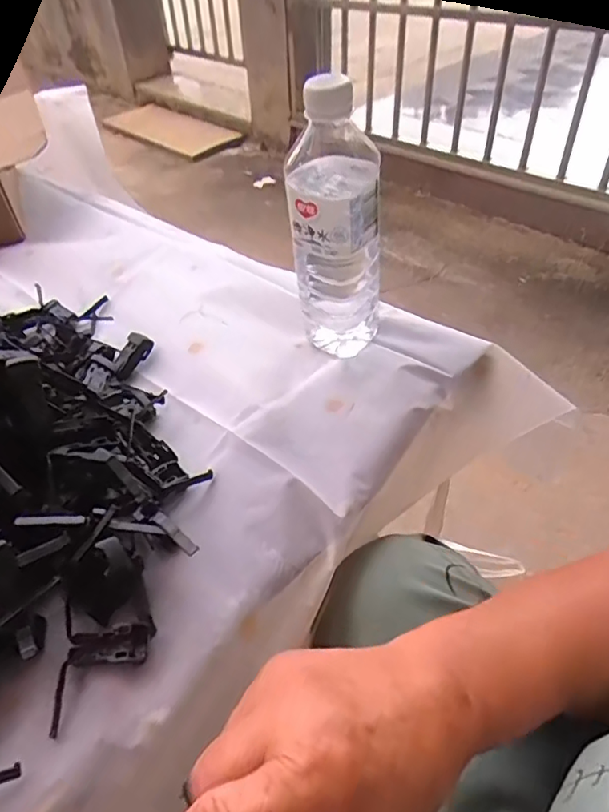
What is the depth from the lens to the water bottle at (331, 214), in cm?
42.6
